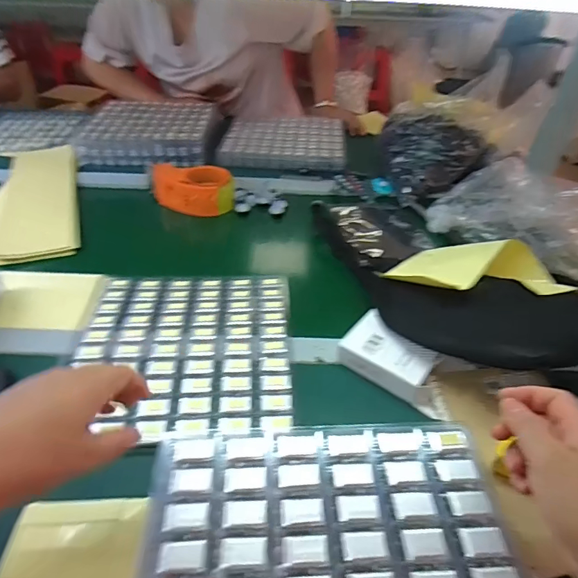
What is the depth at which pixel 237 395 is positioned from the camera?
0.464 meters

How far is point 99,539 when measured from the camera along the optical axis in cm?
36.0

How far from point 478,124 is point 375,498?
75.2 cm

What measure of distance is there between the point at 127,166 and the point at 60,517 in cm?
71.5

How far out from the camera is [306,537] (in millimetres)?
311

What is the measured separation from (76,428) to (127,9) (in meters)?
1.113

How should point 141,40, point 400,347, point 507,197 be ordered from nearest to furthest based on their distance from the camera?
1. point 400,347
2. point 507,197
3. point 141,40

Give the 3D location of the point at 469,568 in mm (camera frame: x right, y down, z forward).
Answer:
(125, 193, 298)

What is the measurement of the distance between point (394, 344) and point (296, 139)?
0.610 m

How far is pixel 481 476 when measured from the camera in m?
0.343

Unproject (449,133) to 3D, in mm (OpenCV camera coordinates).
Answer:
(295, -285, 792)

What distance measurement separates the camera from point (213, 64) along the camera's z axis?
0.985 meters

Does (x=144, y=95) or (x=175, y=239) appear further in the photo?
(x=144, y=95)

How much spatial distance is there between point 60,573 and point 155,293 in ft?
1.092

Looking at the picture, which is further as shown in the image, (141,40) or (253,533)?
(141,40)

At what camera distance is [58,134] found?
1.015m

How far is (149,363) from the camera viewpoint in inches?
19.44

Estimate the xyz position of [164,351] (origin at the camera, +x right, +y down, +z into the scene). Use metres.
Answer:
(-0.147, 0.074, 0.508)

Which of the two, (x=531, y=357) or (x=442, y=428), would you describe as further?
(x=531, y=357)

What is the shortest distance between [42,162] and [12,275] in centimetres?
35.9

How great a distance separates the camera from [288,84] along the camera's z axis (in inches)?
46.99

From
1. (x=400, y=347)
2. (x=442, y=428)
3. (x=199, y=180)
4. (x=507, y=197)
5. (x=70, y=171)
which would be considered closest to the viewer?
(x=442, y=428)

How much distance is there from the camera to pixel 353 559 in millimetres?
300
